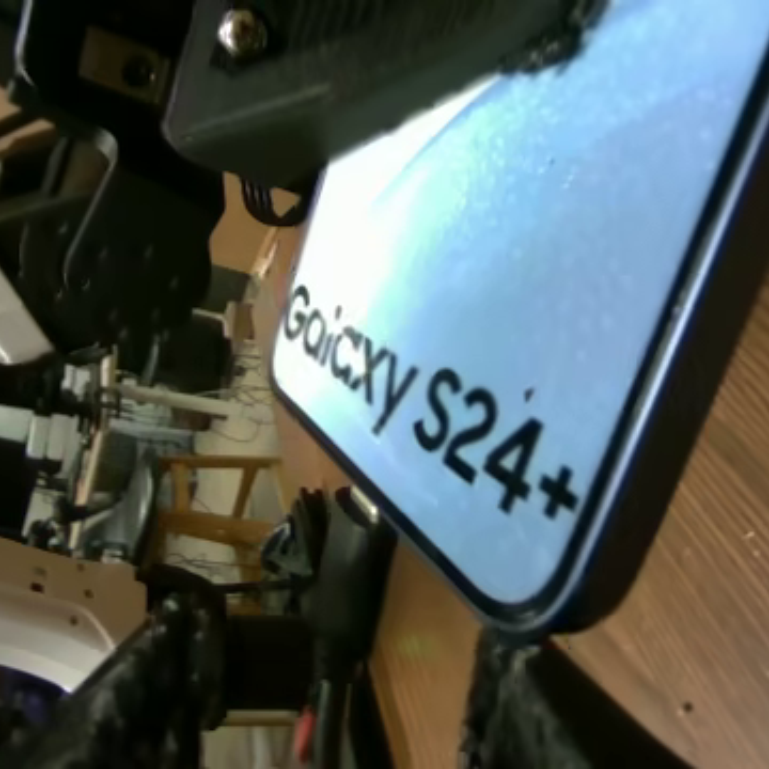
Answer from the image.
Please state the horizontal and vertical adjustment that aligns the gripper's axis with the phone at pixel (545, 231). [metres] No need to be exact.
0.02 meters to the right, 0.06 meters up
